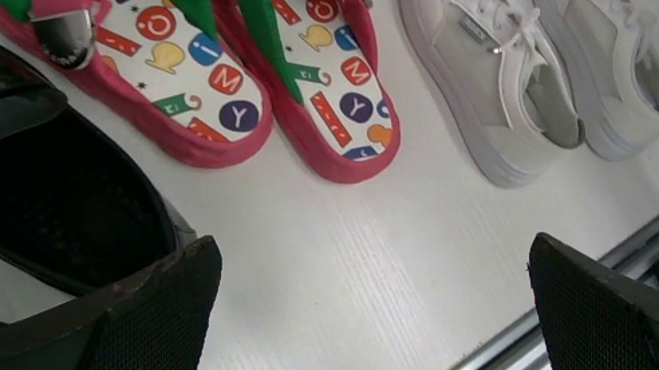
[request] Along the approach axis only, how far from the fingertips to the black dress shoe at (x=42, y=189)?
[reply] 11.8 centimetres
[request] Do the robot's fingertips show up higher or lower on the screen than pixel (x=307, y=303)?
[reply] Higher
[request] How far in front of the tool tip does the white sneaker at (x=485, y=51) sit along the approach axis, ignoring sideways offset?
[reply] 27.6 centimetres
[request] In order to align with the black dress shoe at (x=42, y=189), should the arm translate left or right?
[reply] Left
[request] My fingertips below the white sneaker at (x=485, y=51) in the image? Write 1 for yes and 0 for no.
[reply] 1
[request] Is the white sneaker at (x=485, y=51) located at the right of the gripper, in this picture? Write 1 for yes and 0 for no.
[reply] 1
